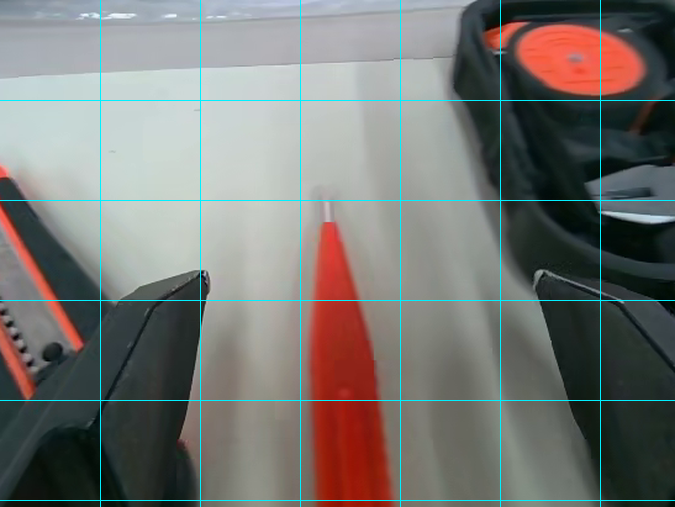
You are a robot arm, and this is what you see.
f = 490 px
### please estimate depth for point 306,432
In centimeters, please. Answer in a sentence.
I'd estimate 11.4 cm.

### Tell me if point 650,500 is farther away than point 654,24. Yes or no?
No.

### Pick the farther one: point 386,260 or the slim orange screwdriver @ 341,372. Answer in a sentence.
Point 386,260 sits farther back.

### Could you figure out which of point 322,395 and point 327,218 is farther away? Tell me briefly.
Point 327,218, I'd say.

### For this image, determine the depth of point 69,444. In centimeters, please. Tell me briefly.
Depth: 5.5 cm.

